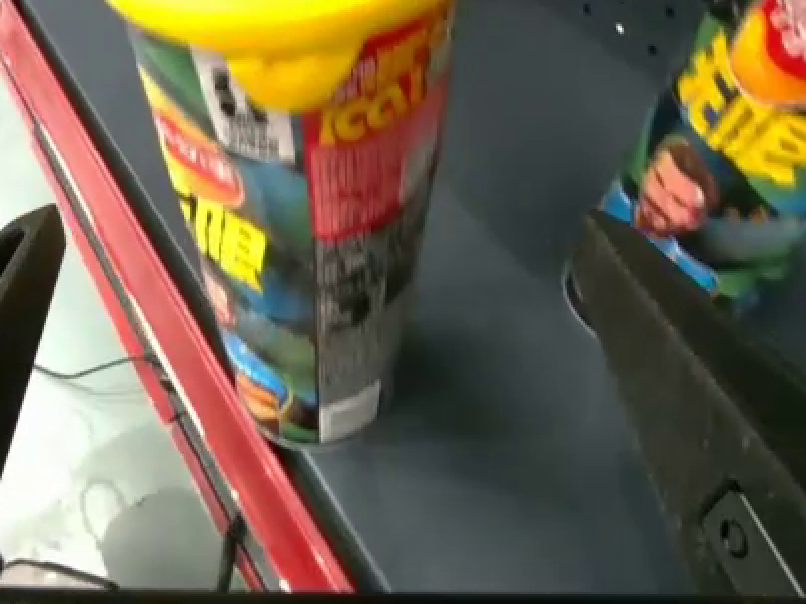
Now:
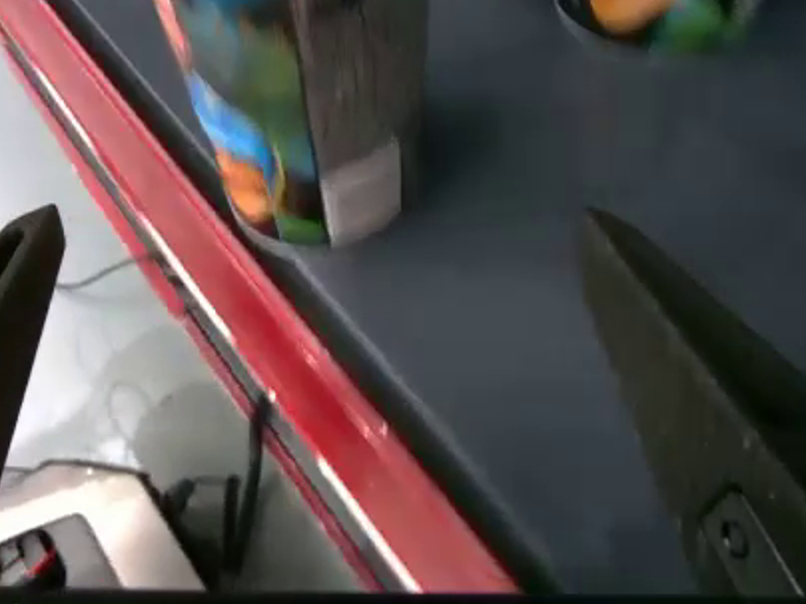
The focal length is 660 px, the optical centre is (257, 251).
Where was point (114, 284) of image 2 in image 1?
[106, 377]
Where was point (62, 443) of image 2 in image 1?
[33, 538]
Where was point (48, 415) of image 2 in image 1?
[23, 509]
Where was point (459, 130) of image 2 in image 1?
[474, 406]
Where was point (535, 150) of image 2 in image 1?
[535, 437]
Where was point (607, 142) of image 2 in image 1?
[594, 439]
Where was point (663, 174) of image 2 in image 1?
[637, 477]
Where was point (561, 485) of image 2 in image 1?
out of view
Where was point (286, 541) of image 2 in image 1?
out of view
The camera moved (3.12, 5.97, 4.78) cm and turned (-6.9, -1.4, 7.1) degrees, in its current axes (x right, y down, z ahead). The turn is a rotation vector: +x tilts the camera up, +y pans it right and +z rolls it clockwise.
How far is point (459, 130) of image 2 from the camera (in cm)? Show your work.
In image 1: (474, 406)
Lens distortion: small
Corrected for the turn = (474, 406) rotated by (6.9, 1.4, -7.1) degrees = (500, 297)
Disparity in y = 297 - 130 = 167 px
Pixels from centre = 297 - 251 = 46 px
Depth = (focal length * move down - pixels from centre * move ahead) / disparity = (660 * 5.97 - 46 * 4.78) / 167 = (3940.2 - 219.88) / 167 = 3720.32 / 167 = 22.3 cm
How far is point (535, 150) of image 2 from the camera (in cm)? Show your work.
In image 1: (535, 437)
Lens distortion: small
Corrected for the turn = (535, 437) rotated by (6.9, 1.4, -7.1) degrees = (563, 319)
Disparity in y = 319 - 150 = 169 px
Pixels from centre = 319 - 251 = 68 px
Depth = (focal length * move down - pixels from centre * move ahead) / disparity = (660 * 5.97 - 68 * 4.78) / 169 = (3940.2 - 325.04) / 169 = 3615.16 / 169 = 21.4 cm
